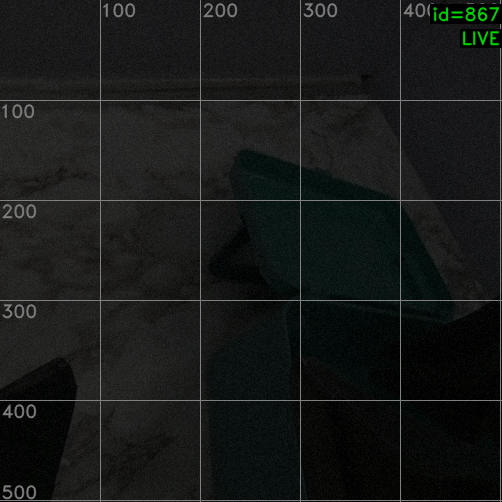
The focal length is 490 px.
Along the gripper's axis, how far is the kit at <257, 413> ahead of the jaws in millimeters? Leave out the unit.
87
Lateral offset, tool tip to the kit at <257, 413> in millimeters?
right 46
